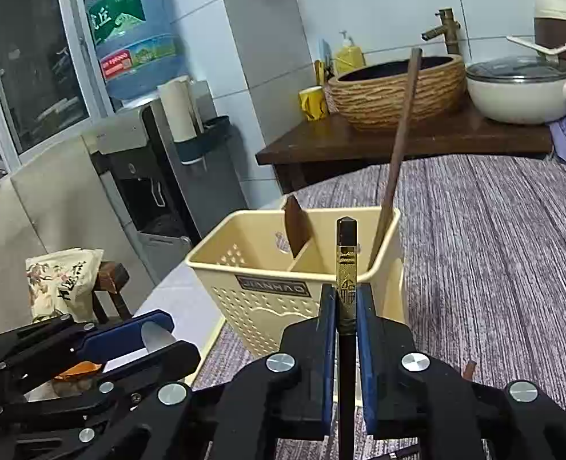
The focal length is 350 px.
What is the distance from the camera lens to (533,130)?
595mm

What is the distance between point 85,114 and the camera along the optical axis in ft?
3.560

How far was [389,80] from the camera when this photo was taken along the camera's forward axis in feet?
2.403

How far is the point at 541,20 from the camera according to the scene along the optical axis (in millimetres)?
613

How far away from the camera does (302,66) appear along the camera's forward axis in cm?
118.4

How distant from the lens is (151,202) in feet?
3.617

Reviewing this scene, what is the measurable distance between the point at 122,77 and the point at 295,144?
1.867 ft

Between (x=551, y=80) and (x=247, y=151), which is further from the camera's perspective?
(x=247, y=151)

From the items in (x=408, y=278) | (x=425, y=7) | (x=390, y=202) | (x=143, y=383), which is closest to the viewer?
(x=143, y=383)

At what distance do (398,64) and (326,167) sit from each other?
0.410 meters

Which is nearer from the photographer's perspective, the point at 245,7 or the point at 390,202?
the point at 390,202

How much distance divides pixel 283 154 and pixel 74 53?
86.0 cm

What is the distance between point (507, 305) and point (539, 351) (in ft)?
0.221

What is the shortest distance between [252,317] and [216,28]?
0.955m

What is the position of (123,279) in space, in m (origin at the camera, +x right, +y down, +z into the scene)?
(-0.309, 0.097, 0.623)

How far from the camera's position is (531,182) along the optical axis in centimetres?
44.0

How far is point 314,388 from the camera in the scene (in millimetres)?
77

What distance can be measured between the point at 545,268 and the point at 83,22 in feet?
4.769

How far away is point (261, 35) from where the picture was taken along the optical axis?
3.287ft

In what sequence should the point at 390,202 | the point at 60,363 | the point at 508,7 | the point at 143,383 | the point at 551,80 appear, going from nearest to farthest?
the point at 143,383 < the point at 60,363 < the point at 390,202 < the point at 551,80 < the point at 508,7

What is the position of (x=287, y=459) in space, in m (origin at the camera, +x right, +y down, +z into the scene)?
(-0.005, 0.188, 0.245)

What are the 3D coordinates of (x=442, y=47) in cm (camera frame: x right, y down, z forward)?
(50.7, -60.0, 95.8)
